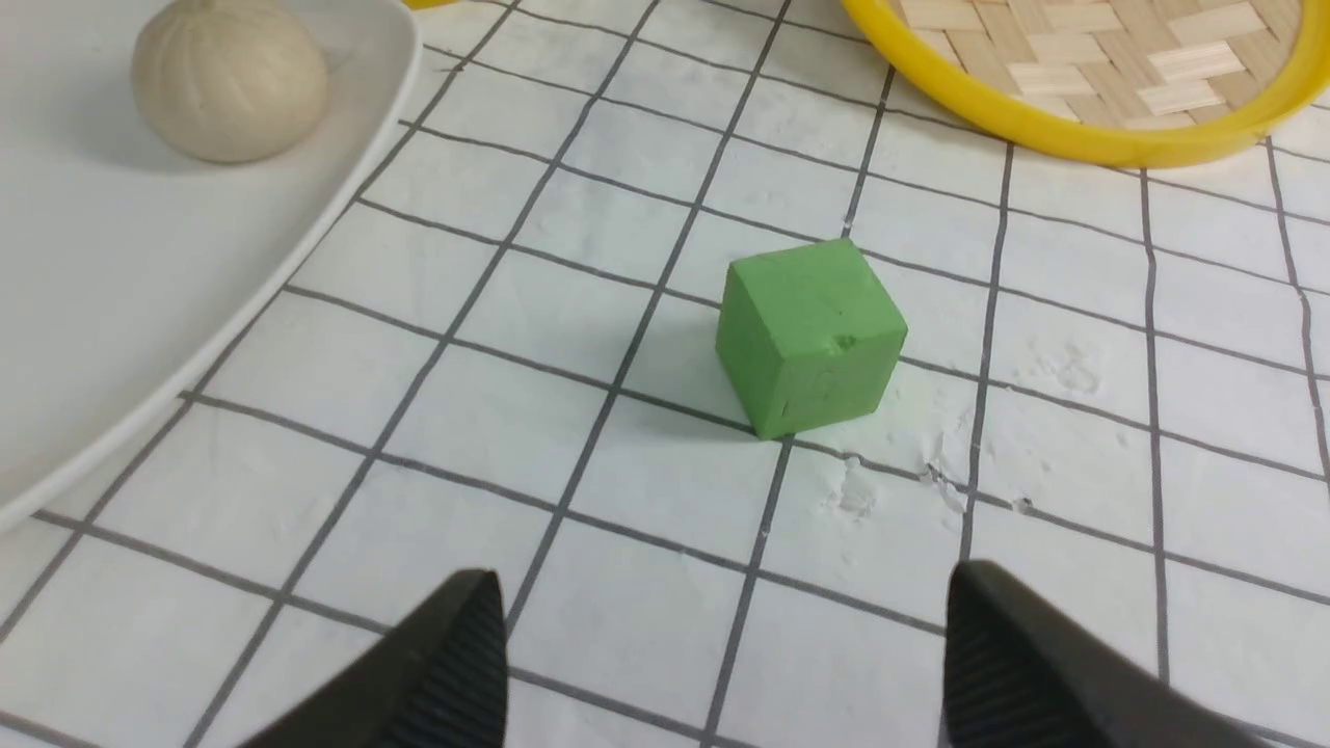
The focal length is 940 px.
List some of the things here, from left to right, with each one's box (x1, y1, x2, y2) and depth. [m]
- white plate: [0, 0, 421, 530], 0.256 m
- beige round vegetable: [131, 0, 328, 163], 0.261 m
- green cube: [716, 239, 907, 439], 0.223 m
- yellow woven basket: [843, 0, 1330, 167], 0.363 m

